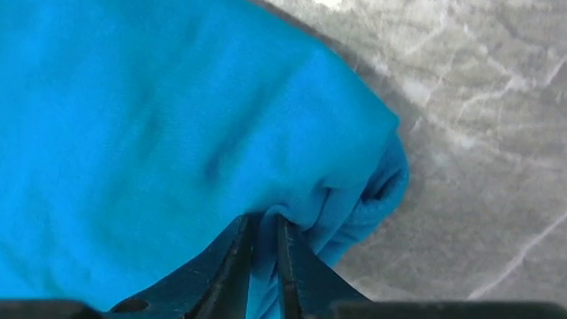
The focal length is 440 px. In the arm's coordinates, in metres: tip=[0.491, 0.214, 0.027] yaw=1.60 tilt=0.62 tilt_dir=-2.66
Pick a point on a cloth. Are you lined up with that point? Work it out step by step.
Cloth: pixel (112, 107)
Spot straight below the gripper: (263, 226)
Error right in the image ~ -0.050 m
Error up in the image ~ 0.039 m
Image right, in the arm's axes = (cos(yaw), sin(yaw)) = (cos(1.60), sin(1.60)) = (-0.029, 1.000)
Image up, in the arm's axes = (-sin(yaw), cos(yaw)) = (-1.000, -0.029)
Move = error right * image right + error up * image up = -0.050 * (-0.029, 1.000) + 0.039 * (-1.000, -0.029) = (-0.038, -0.051) m
Goal = tip + move = (0.491, 0.214) + (-0.038, -0.051) = (0.453, 0.163) m
Length of the move = sqrt((-0.038)**2 + (-0.051)**2) = 0.064 m
Lined up (within 0.02 m)? 0.064 >= 0.02, so no
